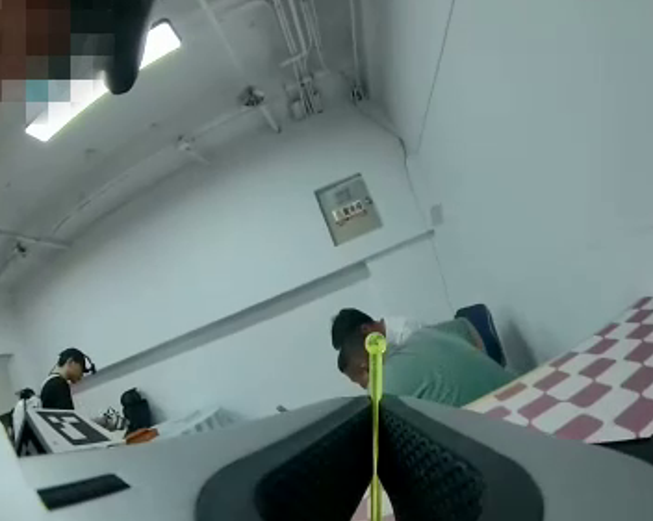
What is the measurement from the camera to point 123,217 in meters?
3.00

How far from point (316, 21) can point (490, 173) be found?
1.75 m

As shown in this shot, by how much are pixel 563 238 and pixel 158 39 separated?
2.31m

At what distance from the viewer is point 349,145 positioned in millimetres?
2651

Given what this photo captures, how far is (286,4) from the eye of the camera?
5.299 ft

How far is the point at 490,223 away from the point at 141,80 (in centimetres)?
285.4

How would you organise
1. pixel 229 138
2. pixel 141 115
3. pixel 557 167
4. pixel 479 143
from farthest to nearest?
pixel 229 138
pixel 141 115
pixel 479 143
pixel 557 167

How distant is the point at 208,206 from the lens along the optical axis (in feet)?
9.25

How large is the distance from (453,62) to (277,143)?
78.85 inches

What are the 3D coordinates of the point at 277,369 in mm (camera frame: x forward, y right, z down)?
(2607, -486, 1037)

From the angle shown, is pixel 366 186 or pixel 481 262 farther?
pixel 366 186

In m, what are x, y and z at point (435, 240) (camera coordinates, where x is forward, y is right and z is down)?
(2.429, 0.988, -0.189)

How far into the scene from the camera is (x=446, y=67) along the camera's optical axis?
1211 mm

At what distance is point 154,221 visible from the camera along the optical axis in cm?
291.3

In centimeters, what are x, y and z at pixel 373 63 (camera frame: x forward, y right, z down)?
(215.4, 36.0, -174.2)

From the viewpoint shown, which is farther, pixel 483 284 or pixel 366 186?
pixel 366 186

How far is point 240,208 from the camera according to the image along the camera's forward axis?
9.056ft

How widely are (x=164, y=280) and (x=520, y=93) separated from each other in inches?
128.37

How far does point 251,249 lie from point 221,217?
466mm

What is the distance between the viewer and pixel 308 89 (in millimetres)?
2424

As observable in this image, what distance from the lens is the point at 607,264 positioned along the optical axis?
2.252ft

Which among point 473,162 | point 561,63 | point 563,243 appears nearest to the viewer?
point 561,63

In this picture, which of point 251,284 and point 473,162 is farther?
point 251,284
